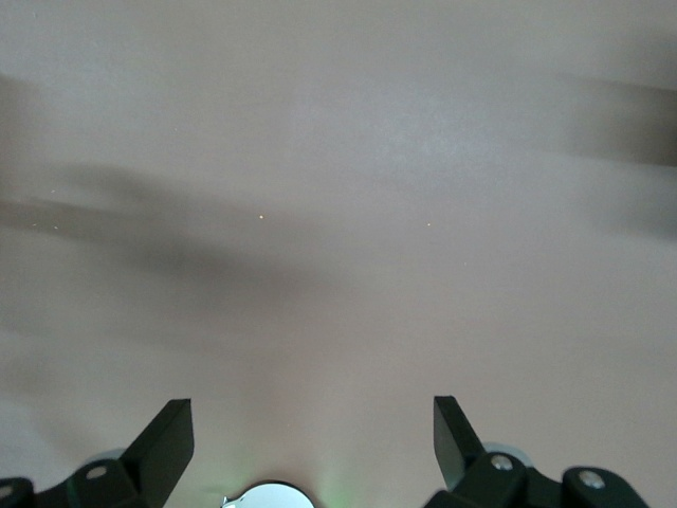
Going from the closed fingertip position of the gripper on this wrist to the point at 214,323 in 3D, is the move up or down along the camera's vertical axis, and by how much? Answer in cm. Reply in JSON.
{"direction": "down", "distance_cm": 4.8}

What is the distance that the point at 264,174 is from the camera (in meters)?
0.595

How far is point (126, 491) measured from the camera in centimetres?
9.4

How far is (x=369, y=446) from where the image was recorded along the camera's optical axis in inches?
27.13

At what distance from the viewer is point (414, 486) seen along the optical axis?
704mm

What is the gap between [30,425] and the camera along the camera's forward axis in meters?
0.702

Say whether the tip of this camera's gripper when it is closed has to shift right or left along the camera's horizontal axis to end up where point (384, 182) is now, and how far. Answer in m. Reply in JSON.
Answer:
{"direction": "right", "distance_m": 0.073}

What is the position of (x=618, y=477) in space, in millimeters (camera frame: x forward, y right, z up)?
(97, 66, -53)

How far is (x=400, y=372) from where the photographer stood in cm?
65.7

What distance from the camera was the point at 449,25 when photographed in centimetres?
54.4

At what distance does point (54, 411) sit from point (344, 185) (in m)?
0.625

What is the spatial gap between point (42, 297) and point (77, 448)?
0.277m

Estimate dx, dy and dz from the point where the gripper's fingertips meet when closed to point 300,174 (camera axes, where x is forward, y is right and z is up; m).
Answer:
(0.430, -0.047, 0.178)

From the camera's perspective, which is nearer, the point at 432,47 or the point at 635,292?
the point at 432,47

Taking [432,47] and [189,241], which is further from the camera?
[189,241]

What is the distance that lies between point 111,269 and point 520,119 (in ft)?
2.128

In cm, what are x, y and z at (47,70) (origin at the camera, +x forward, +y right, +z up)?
(57.2, -41.5, 26.1)

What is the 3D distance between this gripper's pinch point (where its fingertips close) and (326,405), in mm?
545

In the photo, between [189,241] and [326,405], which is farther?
[326,405]

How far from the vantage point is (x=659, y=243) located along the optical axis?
1.964 ft

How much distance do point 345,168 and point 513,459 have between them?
0.518m

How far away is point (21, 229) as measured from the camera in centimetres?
62.4

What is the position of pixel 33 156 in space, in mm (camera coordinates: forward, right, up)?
(599, -455, 147)

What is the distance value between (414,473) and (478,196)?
47.8cm

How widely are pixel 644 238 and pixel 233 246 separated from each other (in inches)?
24.08
